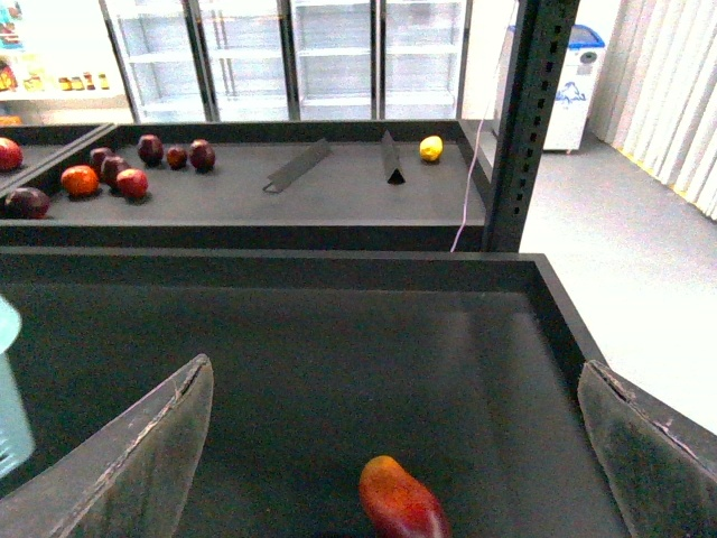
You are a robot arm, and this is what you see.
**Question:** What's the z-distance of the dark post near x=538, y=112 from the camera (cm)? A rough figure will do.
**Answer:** About 66 centimeters.

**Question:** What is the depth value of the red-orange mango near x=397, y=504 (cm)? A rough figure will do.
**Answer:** 44 centimeters or so.

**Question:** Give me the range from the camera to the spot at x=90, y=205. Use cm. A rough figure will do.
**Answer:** Roughly 113 centimeters.

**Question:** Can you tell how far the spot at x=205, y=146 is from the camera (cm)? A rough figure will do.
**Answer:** Around 131 centimeters.

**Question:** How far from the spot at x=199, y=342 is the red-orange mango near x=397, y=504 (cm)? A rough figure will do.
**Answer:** Straight line: 41 centimeters.

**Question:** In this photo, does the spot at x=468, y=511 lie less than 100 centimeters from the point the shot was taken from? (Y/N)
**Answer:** Y

